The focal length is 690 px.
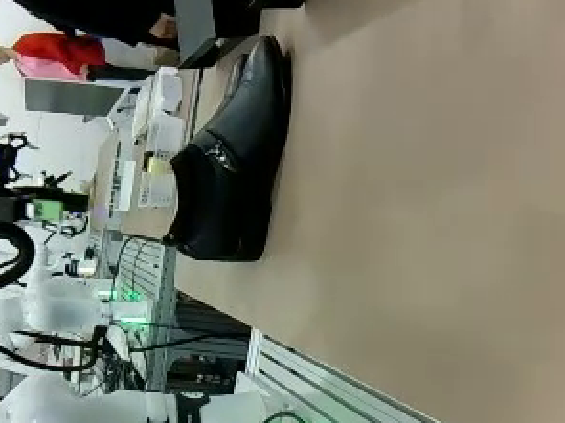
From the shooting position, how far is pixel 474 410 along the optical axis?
39.3 centimetres

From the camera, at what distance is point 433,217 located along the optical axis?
0.48 m

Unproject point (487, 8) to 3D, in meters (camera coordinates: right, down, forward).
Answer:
(0.140, -0.140, 0.448)

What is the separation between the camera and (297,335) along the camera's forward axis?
660mm

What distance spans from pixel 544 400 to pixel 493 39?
9.18 inches

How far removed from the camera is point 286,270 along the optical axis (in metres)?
0.72

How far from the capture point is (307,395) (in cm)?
94.2

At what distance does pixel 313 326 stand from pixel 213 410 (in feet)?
1.50

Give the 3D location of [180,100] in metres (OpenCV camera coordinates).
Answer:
(-0.326, -0.365, 2.227)

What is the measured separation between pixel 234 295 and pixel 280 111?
0.798ft

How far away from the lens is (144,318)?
2.11 metres

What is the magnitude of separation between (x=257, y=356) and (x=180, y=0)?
23.54 inches

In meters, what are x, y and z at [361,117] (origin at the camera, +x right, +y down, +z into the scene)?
(0.070, -0.084, 0.610)

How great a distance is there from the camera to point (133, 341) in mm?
2094

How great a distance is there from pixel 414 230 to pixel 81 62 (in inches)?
184.86

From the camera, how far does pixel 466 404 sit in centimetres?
40.1

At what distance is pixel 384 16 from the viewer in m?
0.59

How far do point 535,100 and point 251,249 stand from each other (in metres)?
0.46
